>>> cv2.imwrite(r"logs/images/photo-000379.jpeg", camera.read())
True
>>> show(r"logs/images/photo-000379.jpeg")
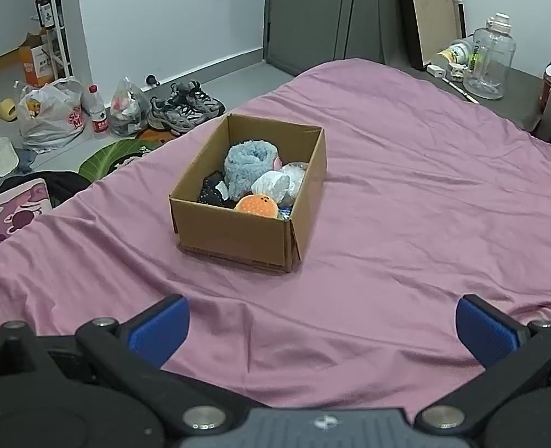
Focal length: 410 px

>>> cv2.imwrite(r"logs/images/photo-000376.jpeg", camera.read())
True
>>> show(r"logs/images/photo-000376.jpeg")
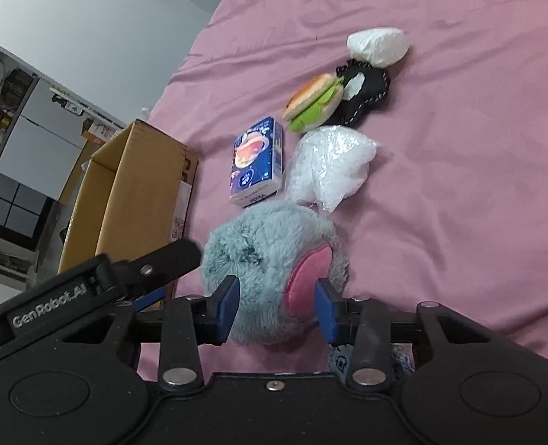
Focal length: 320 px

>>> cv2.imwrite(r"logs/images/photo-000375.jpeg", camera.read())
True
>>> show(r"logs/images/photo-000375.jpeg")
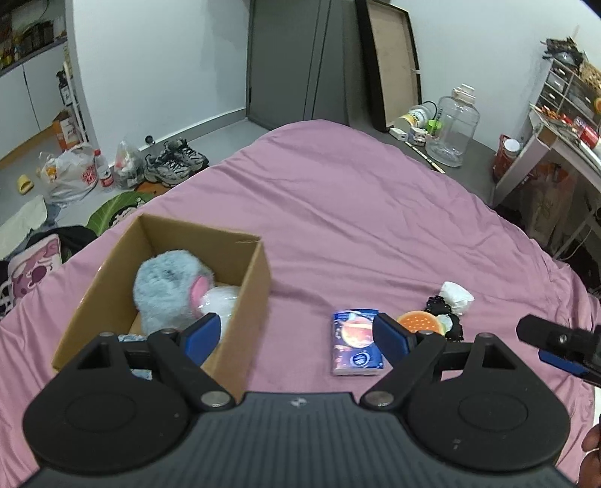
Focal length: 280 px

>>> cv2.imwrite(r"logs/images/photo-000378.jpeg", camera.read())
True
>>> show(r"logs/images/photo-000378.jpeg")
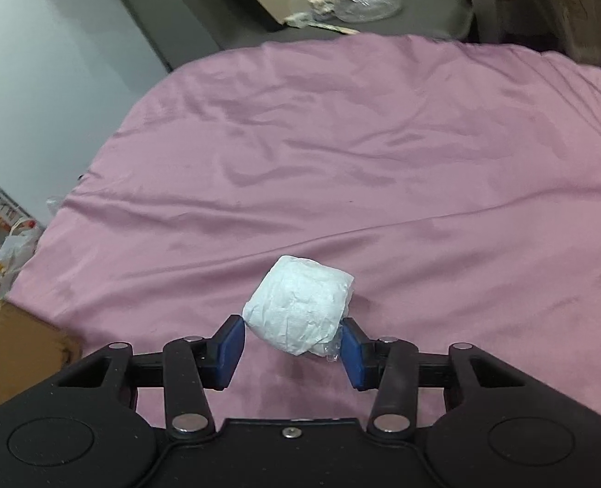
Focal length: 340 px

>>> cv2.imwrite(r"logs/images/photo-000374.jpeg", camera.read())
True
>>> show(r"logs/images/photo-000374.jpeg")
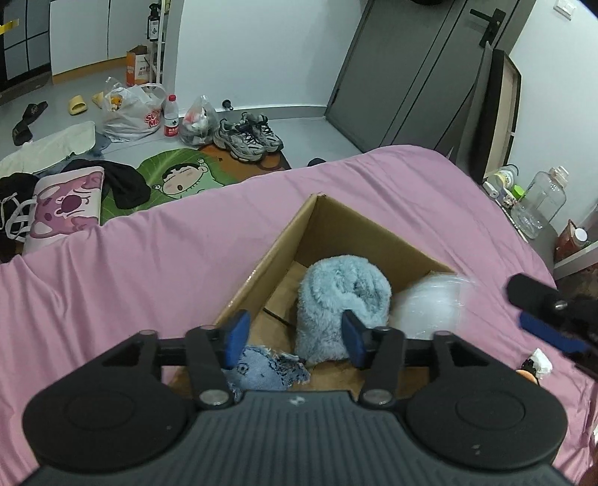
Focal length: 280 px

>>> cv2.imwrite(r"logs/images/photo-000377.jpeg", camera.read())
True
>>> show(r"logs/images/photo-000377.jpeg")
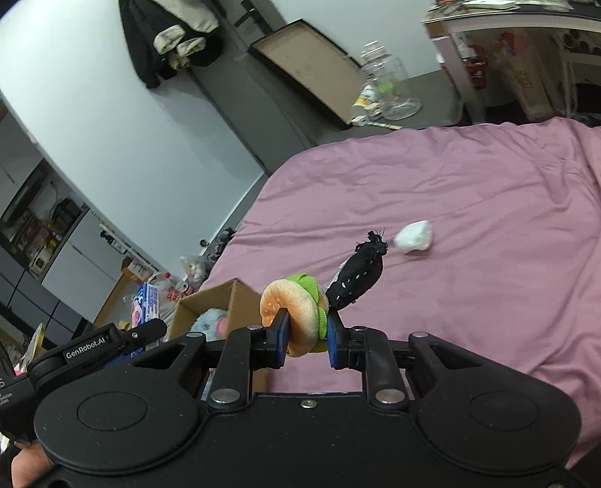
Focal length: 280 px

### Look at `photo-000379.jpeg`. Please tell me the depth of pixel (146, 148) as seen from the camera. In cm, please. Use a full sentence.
Pixel (146, 148) sits 144.7 centimeters from the camera.

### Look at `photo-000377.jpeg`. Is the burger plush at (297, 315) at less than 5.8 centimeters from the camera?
No

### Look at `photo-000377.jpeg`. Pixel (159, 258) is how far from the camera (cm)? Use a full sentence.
Seen from the camera, pixel (159, 258) lies at a depth of 139.1 centimeters.

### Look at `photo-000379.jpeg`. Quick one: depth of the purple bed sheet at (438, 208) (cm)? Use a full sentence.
The z-distance from the camera to the purple bed sheet at (438, 208) is 58.6 centimeters.

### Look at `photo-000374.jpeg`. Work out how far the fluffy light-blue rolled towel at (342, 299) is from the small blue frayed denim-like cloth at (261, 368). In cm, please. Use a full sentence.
In the real scene, the fluffy light-blue rolled towel at (342, 299) and the small blue frayed denim-like cloth at (261, 368) are separated by 8.4 centimeters, point to point.

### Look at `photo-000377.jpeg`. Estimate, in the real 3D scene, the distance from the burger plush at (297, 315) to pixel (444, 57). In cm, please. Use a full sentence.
The estimated distance from pixel (444, 57) to the burger plush at (297, 315) is 61.3 centimeters.

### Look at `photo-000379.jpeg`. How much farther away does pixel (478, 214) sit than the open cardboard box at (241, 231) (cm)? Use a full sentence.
With the open cardboard box at (241, 231) set to zero depth, pixel (478, 214) sits at 9.4 centimeters.

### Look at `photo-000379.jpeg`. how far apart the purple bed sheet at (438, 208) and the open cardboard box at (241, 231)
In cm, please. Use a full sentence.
From the purple bed sheet at (438, 208) to the open cardboard box at (241, 231) it is 30.9 centimeters.

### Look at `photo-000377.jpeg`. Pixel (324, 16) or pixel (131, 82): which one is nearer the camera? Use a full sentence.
Of pixel (131, 82) and pixel (324, 16), the one nearer the lens is pixel (324, 16).

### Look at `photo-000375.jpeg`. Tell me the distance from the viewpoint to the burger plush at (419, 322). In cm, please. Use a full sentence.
The picture puts the burger plush at (419, 322) at a depth of 28.2 centimeters.

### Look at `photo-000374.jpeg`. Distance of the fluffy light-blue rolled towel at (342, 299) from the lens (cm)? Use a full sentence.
The picture puts the fluffy light-blue rolled towel at (342, 299) at a depth of 21.2 centimeters.

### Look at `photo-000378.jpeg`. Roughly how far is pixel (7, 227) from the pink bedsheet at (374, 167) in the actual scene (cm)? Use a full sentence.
From pixel (7, 227) to the pink bedsheet at (374, 167) it is 197.2 centimeters.

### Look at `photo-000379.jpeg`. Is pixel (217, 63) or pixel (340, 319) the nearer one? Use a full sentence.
Of pixel (217, 63) and pixel (340, 319), nearest the camera position is pixel (340, 319).

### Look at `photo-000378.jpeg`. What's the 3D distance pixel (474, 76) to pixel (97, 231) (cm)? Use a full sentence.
Measured point to point, pixel (474, 76) and pixel (97, 231) are 42.6 centimeters apart.

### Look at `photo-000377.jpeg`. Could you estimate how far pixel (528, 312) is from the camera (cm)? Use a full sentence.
The distance from the camera to pixel (528, 312) is 23.1 centimeters.

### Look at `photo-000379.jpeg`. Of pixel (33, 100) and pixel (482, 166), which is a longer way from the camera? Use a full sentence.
Looking at pixel (33, 100) and pixel (482, 166), the one further back is pixel (33, 100).

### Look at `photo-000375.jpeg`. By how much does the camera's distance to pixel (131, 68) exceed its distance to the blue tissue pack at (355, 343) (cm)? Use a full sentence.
The depth gap between the blue tissue pack at (355, 343) and the farther pixel (131, 68) is 59.7 centimeters.

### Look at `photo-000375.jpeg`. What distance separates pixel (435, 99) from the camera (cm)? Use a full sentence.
In camera coordinates, pixel (435, 99) has a depth of 86.0 centimeters.

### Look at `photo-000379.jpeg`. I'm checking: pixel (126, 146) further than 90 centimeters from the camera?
Yes

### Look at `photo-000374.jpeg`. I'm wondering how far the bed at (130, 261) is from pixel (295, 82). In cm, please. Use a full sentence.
distance from pixel (295, 82) to the bed at (130, 261) is roughly 138.2 centimeters

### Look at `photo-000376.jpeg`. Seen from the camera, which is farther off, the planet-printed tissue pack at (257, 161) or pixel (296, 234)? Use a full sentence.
Seen from the camera, of the planet-printed tissue pack at (257, 161) and pixel (296, 234) the further one is the planet-printed tissue pack at (257, 161).

